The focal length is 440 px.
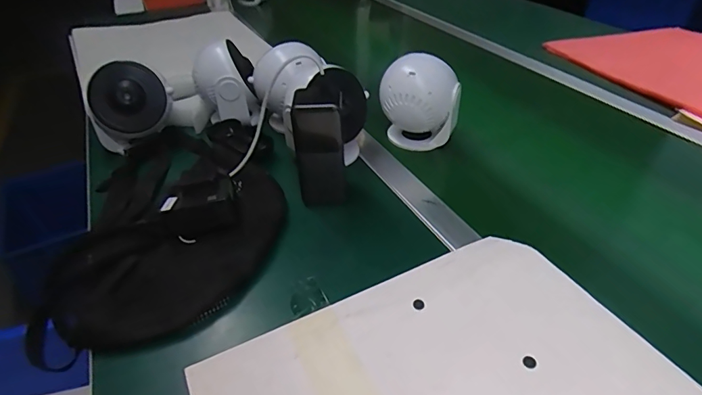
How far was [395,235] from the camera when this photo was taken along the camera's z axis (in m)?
0.482

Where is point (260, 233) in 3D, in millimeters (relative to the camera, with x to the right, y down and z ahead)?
(-99, 40, 482)

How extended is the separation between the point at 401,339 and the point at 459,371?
0.054m

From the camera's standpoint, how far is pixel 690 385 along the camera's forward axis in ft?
1.097

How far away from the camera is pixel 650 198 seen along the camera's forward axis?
1075 millimetres

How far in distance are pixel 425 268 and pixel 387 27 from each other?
1295 millimetres

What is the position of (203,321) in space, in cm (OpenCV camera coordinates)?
(-13.6, 11.4, 40.2)

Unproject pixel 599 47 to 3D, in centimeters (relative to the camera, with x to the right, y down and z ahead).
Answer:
(53.2, -32.2, 93.8)

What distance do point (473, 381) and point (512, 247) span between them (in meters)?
0.159

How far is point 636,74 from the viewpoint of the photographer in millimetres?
862

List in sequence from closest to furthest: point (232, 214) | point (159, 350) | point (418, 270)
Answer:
point (159, 350)
point (418, 270)
point (232, 214)

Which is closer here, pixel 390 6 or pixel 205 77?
pixel 205 77

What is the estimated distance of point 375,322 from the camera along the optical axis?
0.392 metres

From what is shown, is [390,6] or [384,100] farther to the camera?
[390,6]

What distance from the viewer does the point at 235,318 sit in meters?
0.405

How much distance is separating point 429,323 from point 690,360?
0.982 m

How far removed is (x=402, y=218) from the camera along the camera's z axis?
50.7cm

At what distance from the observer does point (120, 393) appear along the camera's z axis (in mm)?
352

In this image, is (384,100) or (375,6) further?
(375,6)

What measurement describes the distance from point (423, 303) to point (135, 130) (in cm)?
47.4

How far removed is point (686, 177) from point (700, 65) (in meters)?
0.276

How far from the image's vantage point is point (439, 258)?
0.451 metres

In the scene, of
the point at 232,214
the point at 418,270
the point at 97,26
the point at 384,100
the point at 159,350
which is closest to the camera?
the point at 159,350
